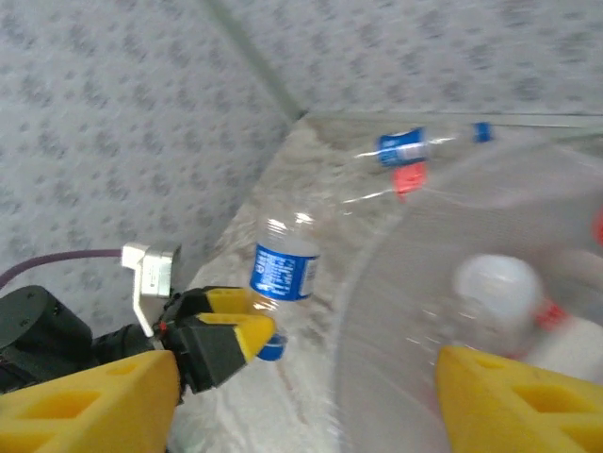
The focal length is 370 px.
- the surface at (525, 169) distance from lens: 22.3 cm
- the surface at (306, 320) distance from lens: 59.1 cm
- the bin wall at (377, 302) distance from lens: 25.0 cm
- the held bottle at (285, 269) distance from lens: 30.4 cm
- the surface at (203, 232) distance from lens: 86.6 cm
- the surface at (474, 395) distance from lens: 7.4 cm
